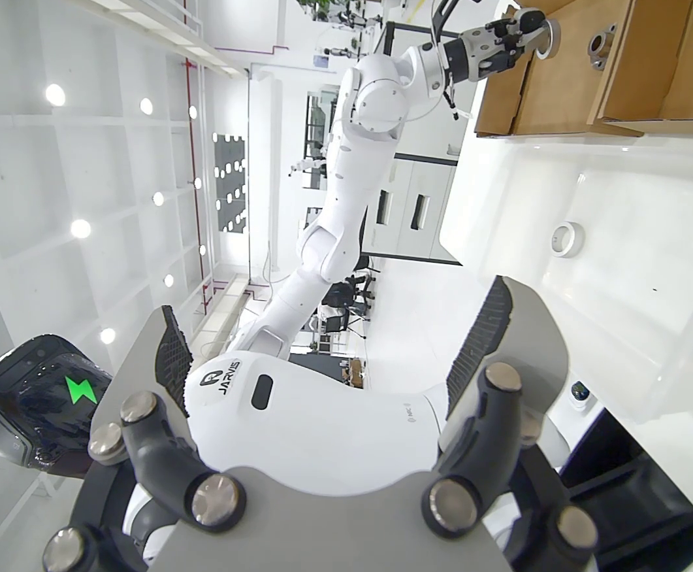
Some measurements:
What's the distance to point 212,257 from the camera position in m?
6.68
When you look at this picture and think about how far things are from the camera, which would you say is nearer, point 219,155 or point 647,537?
point 647,537
Point 49,210 or point 227,314, farther from camera?
point 227,314
